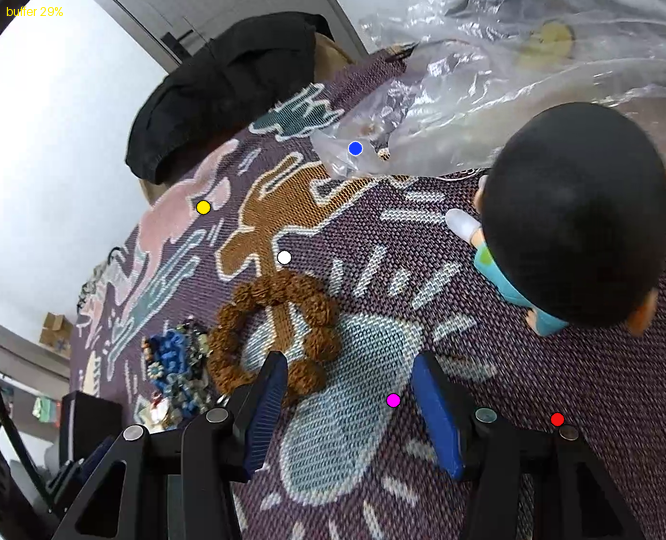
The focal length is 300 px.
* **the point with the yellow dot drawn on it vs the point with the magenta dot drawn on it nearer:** the point with the magenta dot drawn on it
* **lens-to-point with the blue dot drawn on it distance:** 0.16 m
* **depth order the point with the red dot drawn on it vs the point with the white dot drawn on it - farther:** the point with the white dot drawn on it
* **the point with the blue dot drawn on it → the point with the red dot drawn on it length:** 0.17 m
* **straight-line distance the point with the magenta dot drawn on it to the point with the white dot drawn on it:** 0.12 m
